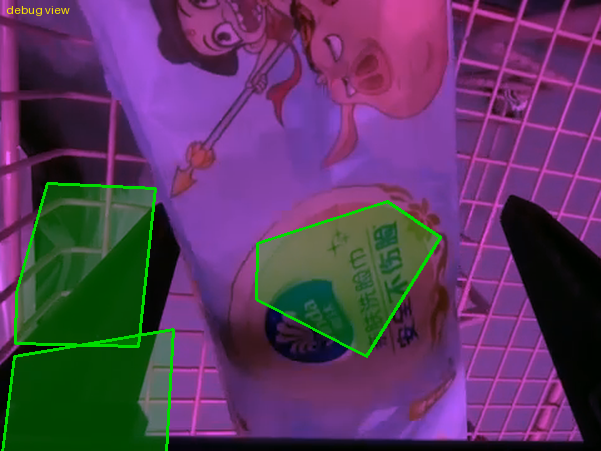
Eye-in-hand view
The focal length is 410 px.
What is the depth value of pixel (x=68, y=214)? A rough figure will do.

approx. 0.67 m

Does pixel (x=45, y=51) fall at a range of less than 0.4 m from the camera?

no

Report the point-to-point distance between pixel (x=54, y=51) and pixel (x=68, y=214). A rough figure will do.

approx. 0.27 m

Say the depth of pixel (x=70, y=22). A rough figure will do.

approx. 0.65 m

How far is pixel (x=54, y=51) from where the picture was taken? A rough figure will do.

approx. 0.68 m

